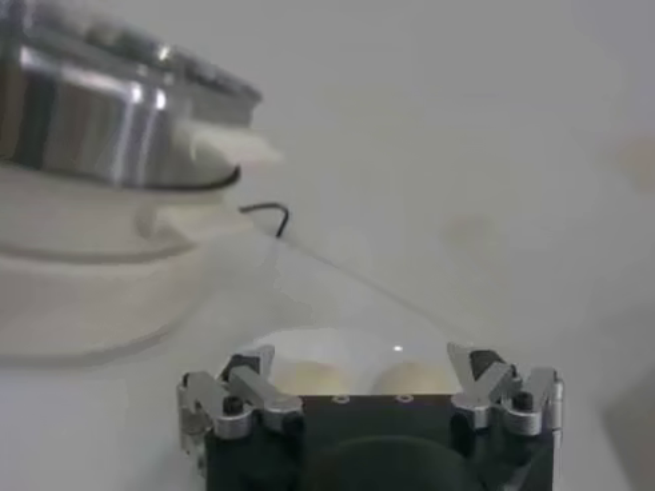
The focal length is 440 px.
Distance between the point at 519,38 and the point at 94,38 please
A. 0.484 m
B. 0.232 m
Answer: A
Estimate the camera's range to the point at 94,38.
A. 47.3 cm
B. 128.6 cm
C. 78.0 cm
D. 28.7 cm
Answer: A
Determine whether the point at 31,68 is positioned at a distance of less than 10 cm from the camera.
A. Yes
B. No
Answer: B
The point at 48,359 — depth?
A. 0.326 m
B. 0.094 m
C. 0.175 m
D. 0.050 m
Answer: A
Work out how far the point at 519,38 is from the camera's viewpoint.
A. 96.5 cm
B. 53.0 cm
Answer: B
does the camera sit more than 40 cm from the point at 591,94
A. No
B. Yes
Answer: B
